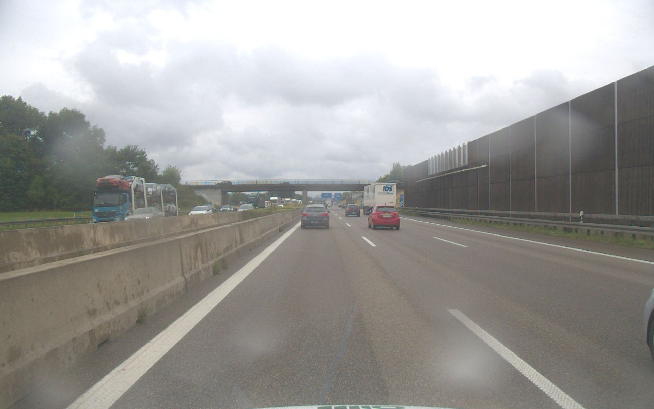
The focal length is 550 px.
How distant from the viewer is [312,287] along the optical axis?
9.98 m

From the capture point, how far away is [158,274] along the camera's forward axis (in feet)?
26.0

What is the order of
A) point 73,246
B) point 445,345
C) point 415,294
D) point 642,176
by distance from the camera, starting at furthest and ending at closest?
point 642,176 → point 73,246 → point 415,294 → point 445,345

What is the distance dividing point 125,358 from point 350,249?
13508 mm

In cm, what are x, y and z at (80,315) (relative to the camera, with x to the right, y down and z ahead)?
(-242, 104, 529)

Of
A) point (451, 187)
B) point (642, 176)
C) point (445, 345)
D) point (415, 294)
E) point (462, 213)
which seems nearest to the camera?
point (445, 345)

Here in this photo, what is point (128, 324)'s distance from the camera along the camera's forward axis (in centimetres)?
643

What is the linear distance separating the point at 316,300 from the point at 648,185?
20839 millimetres

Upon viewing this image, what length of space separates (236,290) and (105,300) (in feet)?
12.3

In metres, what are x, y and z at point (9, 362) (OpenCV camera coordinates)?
(-2.38, 1.13, 4.05)

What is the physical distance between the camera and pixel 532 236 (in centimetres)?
2717

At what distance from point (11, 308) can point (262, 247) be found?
14828 mm

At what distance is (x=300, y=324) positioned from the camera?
704 cm

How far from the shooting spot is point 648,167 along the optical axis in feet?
78.5

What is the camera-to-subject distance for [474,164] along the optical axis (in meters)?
51.1

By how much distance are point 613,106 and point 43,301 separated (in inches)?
1095

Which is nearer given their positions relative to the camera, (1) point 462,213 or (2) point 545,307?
(2) point 545,307

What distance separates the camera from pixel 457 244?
21.3m

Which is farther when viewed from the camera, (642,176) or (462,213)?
(462,213)

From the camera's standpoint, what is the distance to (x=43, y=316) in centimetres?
463

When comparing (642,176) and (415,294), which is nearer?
(415,294)

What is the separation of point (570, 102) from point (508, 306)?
26.4 meters

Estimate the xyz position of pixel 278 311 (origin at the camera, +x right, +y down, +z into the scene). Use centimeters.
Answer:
(-77, 152, 796)
